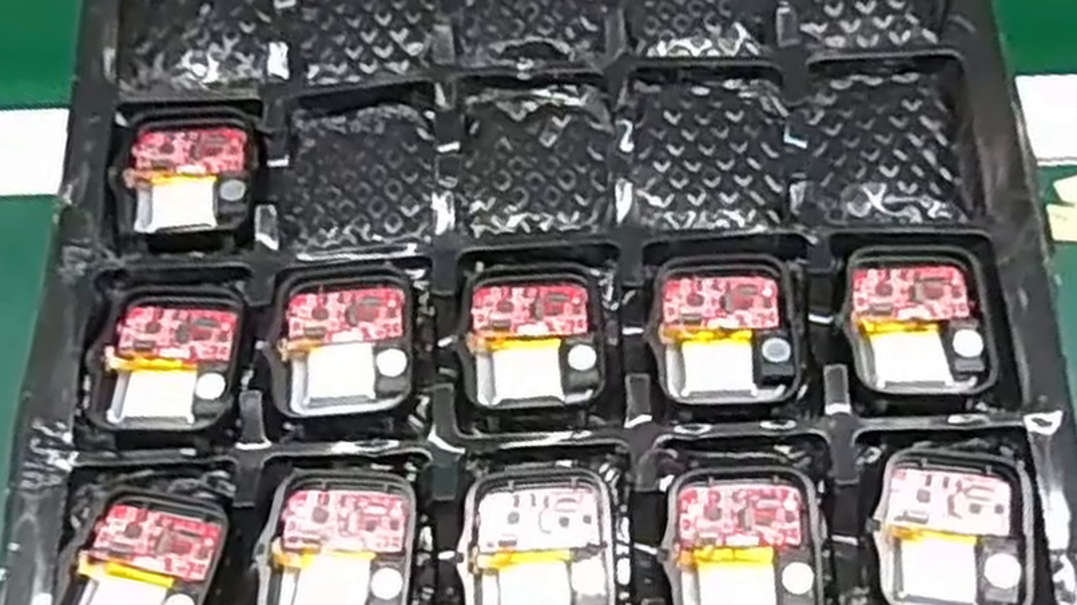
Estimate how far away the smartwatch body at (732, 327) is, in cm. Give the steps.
Edges: (651, 336), (793, 336)
True span ≈ 3.7 cm
Span in the image = 793 - 651 = 142 px
Focal length ≈ 1020 px
Distance from the camera = focal length · true span / span in the image = 1020 · 3.7 / 142 = 26.6 cm
